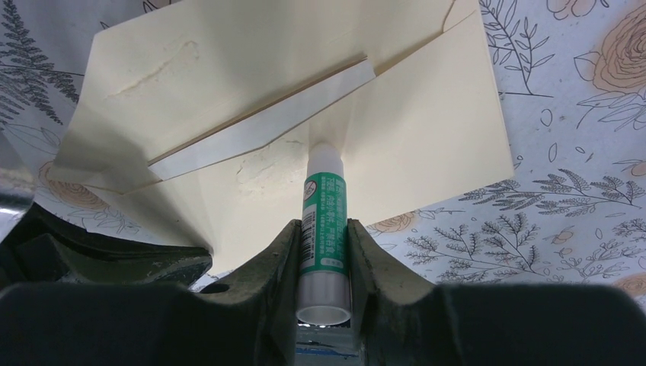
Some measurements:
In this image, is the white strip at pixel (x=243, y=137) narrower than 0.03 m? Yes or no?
yes
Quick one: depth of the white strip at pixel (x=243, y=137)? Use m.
about 0.167 m
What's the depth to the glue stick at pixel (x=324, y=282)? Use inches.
about 4.4 in
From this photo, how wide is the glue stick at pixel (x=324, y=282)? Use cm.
about 1.7 cm
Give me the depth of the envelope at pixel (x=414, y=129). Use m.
about 0.163 m
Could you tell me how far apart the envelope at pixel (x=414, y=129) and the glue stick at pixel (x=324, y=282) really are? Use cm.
about 9.1 cm
